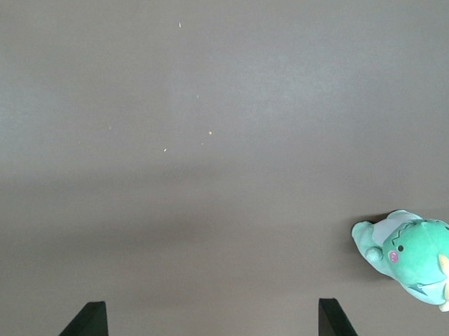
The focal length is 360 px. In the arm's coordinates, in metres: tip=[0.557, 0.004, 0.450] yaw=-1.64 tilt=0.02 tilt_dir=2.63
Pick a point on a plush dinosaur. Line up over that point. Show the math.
Plush dinosaur: at (418, 251)
Spot straight below the gripper: (230, 175)
Error right in the image ≈ 0.238 m
Error up in the image ≈ -0.077 m
Image right, in the arm's axes = (cos(yaw), sin(yaw)) = (cos(-1.64), sin(-1.64)) = (-0.069, -0.998)
Image up, in the arm's axes = (-sin(yaw), cos(yaw)) = (0.998, -0.069)
Move = error right × image right + error up × image up = 0.238 × (-0.069, -0.998) + (-0.077) × (0.998, -0.069) = (-0.093, -0.232) m
New position = tip + move = (0.557, 0.004) + (-0.093, -0.232) = (0.464, -0.228) m
Length of the move = √((-0.093)² + (-0.232)²) = 0.250 m
Already lined up (within 0.02 m)? 0.250 ≥ 0.02, so no
